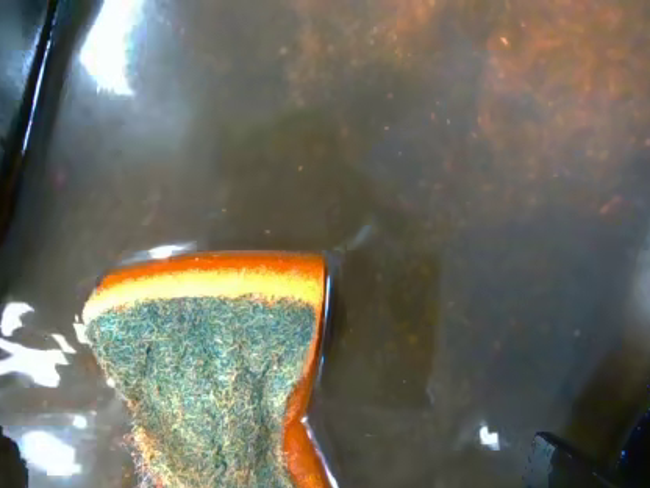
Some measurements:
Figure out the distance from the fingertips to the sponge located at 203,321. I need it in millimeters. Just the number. 31
